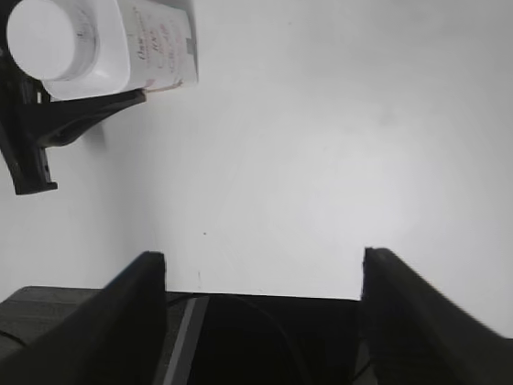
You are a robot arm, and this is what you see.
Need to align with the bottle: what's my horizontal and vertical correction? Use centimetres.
Left by 8.2 cm, up by 4.7 cm.

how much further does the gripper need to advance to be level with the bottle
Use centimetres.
13.6 cm.

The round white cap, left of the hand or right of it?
Left.

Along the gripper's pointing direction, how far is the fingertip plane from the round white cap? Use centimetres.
12.5 cm.

